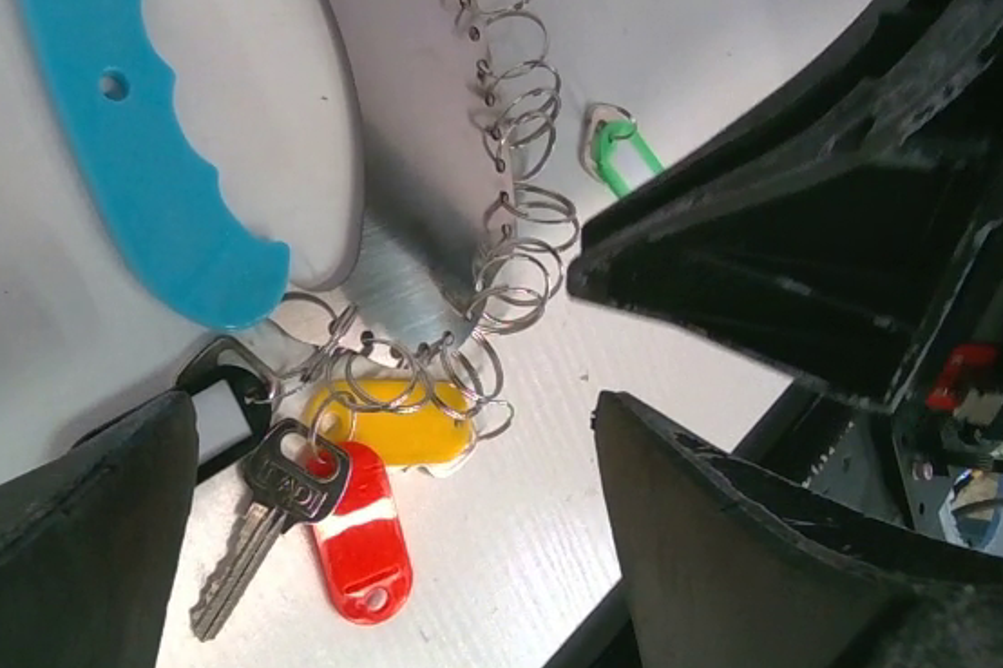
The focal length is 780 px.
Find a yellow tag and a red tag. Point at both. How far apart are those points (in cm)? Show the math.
Yellow tag: at (419, 440), depth ≈ 20.7 cm
Red tag: at (359, 542), depth ≈ 19.6 cm
Offset in the image plane ≈ 2.8 cm
Depth offset = 20.7 − 19.6 = 1.1 cm
Total distance = √(offset in the image plane² + depth offset²) = √(2.8² + 1.1²) = 3.0 cm
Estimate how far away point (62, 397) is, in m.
0.16
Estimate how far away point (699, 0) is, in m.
0.30
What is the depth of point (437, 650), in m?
0.22
